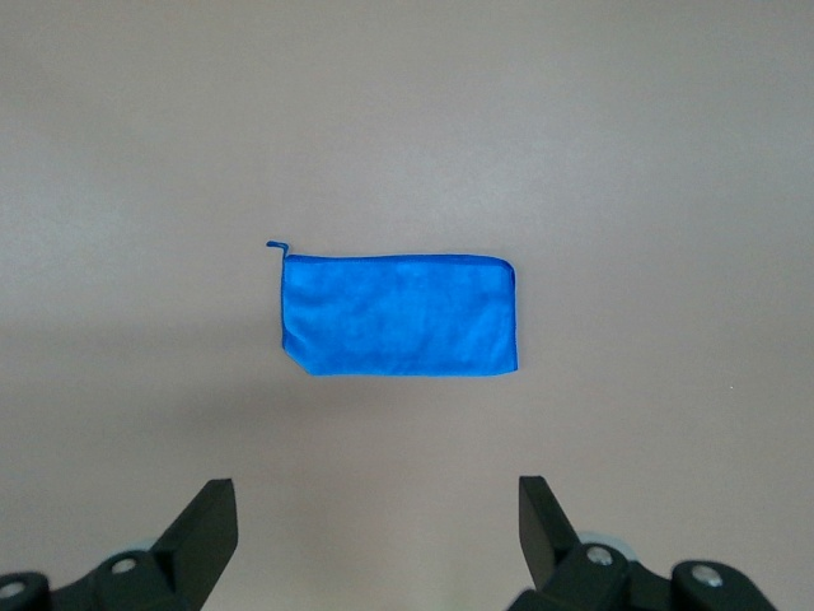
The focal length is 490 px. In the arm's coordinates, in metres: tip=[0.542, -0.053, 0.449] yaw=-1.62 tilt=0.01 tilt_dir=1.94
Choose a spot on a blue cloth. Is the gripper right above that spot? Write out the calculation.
Blue cloth: pixel (400, 315)
Where the gripper would land: (399, 314)
Offset right in the picture ≈ 0.000 m
Offset up in the picture ≈ -0.001 m
Picture right, in the arm's axes = (cos(yaw), sin(yaw)) = (cos(-1.62), sin(-1.62)) = (-0.049, -0.999)
Picture up, in the arm's axes = (-sin(yaw), cos(yaw)) = (0.999, -0.049)
Move = offset right · picture right + offset up · picture up = 0.000 · (-0.049, -0.999) + (-0.001) · (0.999, -0.049) = (-0.001, 0.000) m
New position = tip + move = (0.542, -0.053) + (-0.001, 0.000) = (0.541, -0.053) m
Length of the move = √((-0.001)² + 0.000²) = 0.001 m
Lined up (within 0.02 m)? 0.001 < 0.02, so yes
